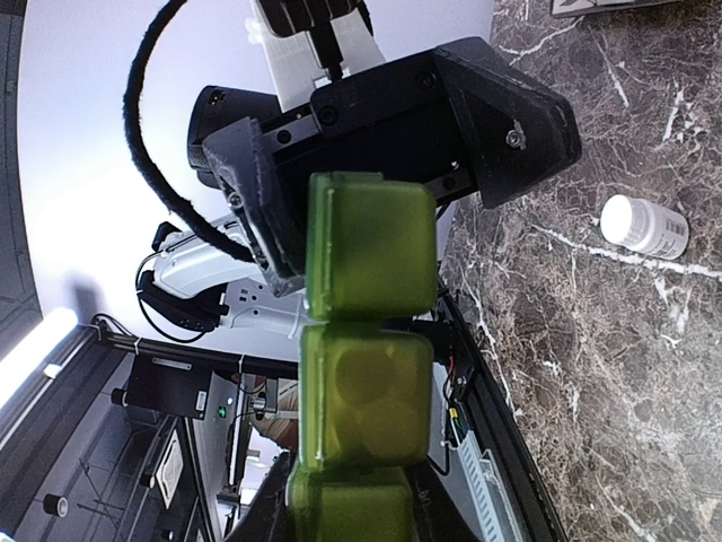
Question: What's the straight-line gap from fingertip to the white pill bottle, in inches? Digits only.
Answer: 7.7

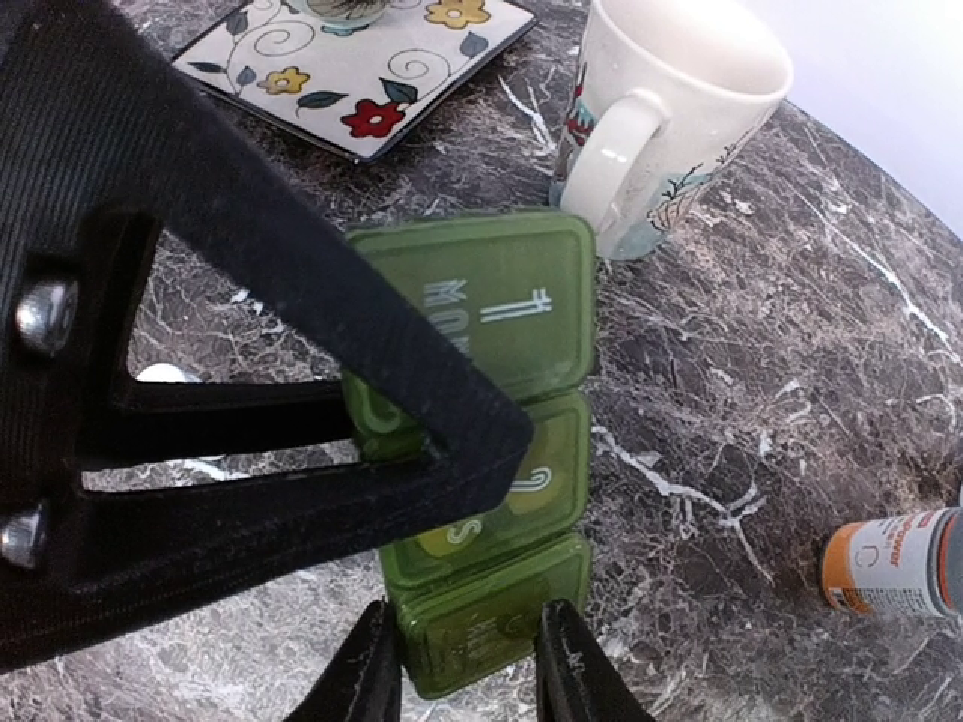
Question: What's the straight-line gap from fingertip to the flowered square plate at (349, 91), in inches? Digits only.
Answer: 12.6

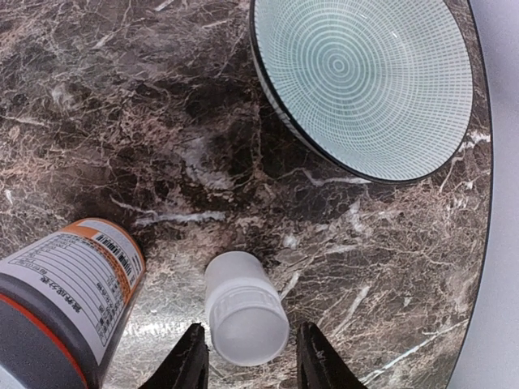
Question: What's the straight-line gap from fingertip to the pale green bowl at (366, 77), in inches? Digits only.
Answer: 5.2

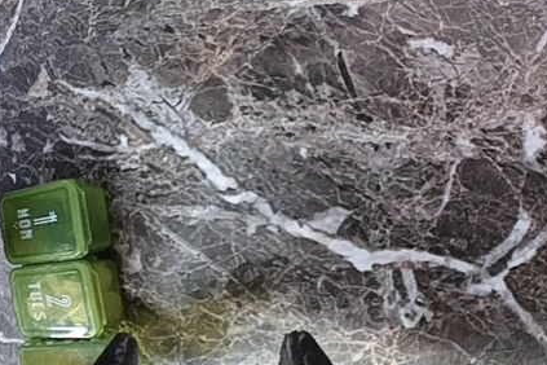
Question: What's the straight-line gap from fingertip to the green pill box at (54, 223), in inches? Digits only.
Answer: 3.2

